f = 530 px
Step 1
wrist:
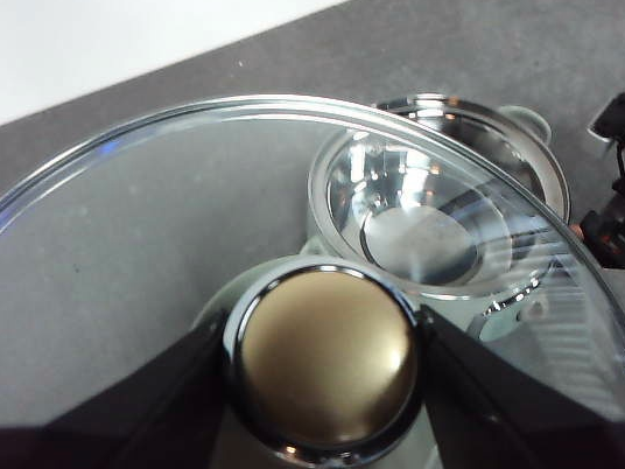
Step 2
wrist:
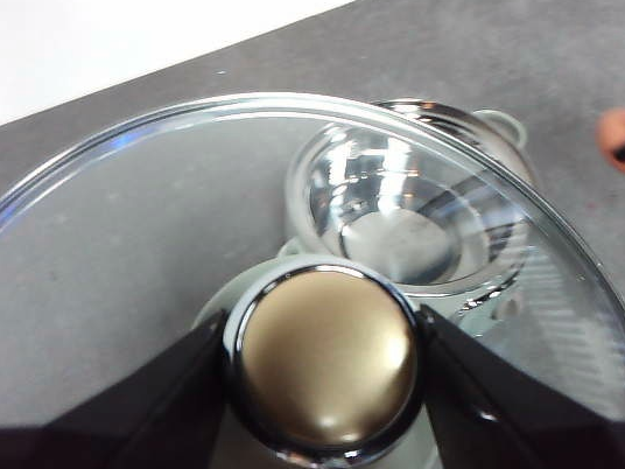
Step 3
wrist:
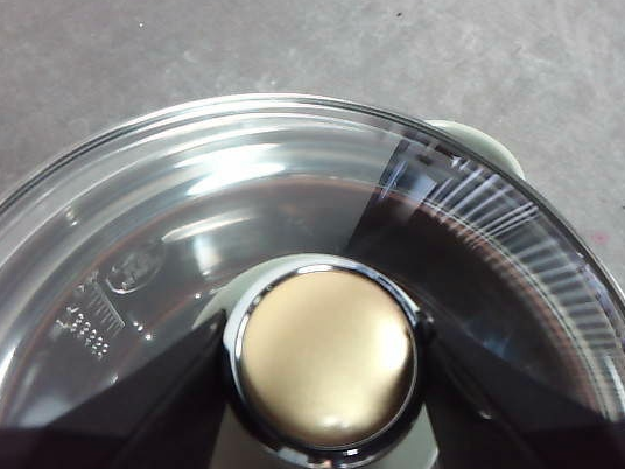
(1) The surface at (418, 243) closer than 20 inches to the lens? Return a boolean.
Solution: True
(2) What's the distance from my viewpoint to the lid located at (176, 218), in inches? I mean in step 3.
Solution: ~7.5 inches
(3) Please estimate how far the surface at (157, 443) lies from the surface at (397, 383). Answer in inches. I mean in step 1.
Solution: ~1.9 inches
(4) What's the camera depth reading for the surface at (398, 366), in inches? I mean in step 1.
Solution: ~4.3 inches
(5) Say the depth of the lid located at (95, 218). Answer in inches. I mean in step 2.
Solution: ~22.8 inches
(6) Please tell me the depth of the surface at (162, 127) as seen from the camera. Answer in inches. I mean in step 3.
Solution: ~7.4 inches
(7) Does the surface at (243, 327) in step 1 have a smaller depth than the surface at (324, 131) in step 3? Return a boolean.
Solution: True
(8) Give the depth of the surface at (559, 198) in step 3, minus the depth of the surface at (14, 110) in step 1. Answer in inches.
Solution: -13.0 inches
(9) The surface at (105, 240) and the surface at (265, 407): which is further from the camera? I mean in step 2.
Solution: The surface at (105, 240)
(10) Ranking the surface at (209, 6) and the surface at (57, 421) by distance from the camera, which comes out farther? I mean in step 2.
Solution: The surface at (209, 6)
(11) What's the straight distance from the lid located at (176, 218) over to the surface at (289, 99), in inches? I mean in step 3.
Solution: ~2.4 inches
